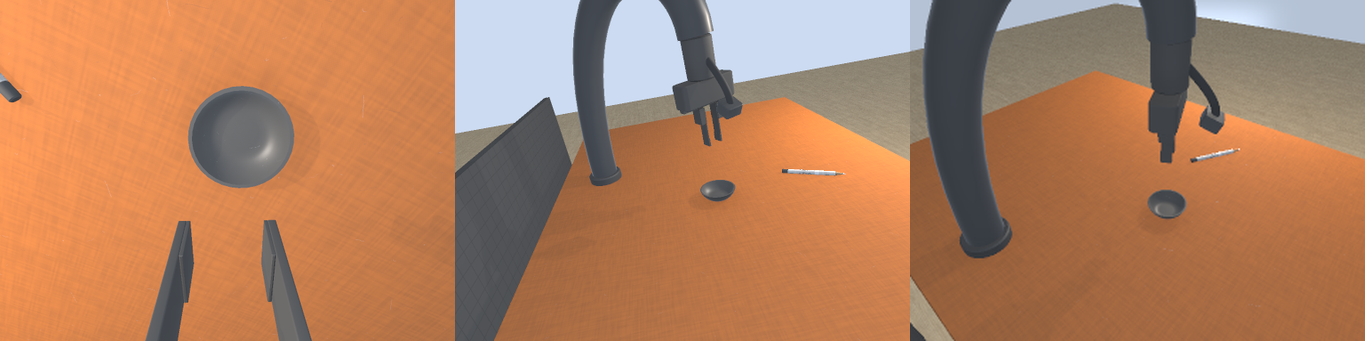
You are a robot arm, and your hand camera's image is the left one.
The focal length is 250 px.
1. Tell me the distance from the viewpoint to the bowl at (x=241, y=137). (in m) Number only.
0.212
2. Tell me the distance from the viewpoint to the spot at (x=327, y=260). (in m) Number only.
0.267
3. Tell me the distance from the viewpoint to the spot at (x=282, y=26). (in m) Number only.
0.182
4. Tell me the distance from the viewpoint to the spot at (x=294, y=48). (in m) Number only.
0.187
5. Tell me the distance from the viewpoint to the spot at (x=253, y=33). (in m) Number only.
0.184
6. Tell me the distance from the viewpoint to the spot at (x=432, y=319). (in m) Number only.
0.297
